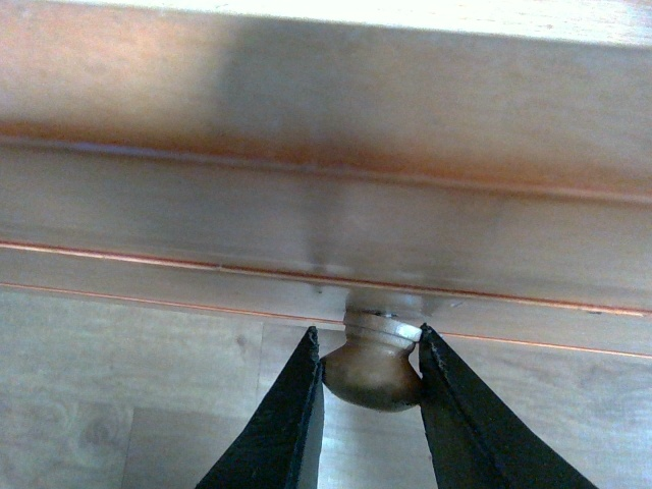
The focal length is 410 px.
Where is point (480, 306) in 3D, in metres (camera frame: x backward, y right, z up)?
(-0.086, 0.033, -0.012)

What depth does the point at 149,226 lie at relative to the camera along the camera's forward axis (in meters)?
0.070

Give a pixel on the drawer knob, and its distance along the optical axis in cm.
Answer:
[373,373], 8.7 cm

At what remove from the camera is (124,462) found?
385 millimetres

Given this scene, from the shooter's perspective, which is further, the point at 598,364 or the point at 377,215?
the point at 598,364

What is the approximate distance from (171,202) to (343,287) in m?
0.038

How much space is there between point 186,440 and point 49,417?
14.1 centimetres

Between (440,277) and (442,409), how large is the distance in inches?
0.99

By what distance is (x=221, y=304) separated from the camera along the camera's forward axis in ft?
0.380

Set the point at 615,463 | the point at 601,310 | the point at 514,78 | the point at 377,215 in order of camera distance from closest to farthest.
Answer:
the point at 514,78, the point at 377,215, the point at 601,310, the point at 615,463

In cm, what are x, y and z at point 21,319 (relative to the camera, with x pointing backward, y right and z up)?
(-42.6, -32.4, -7.4)

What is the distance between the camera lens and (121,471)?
38.3 cm

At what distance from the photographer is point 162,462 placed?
384 millimetres

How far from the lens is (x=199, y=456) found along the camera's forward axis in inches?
15.15

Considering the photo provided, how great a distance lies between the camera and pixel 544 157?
0.046 meters

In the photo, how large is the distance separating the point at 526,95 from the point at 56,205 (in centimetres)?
7.0

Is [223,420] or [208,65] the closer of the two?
[208,65]

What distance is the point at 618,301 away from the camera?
7.5 cm
